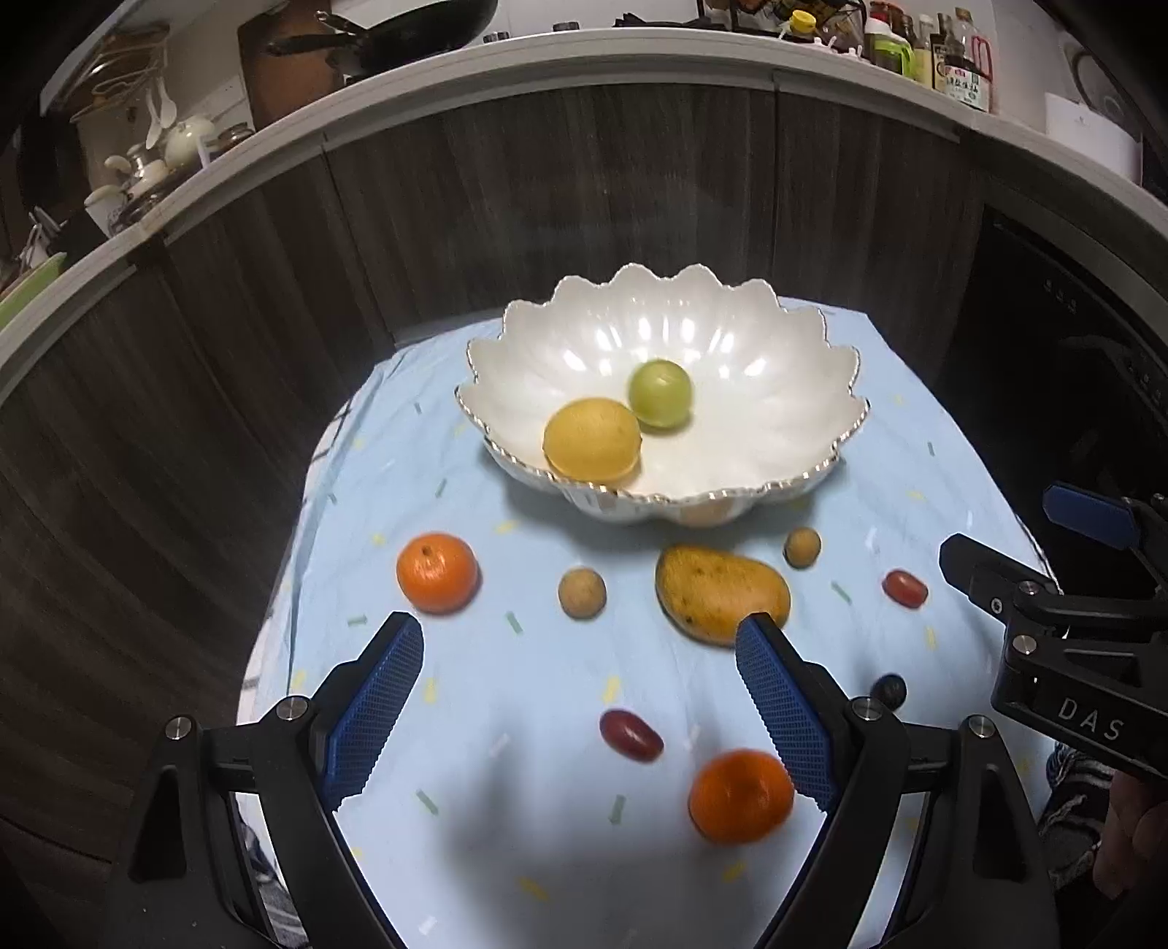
**The white scalloped ceramic bowl at (774, 344) would vanish from the frame earliest under a pan in which direction, left or right?**
Left.

**If the wrist turned the camera toward the white scalloped ceramic bowl at (774, 344), would it be turning left or right?**
Right.

**Judging sizes from this photo as if everything were the same distance away, would you underestimate or overestimate the size of the yellow-brown mango relative to the round green fruit at (659, 393)?**
Overestimate.

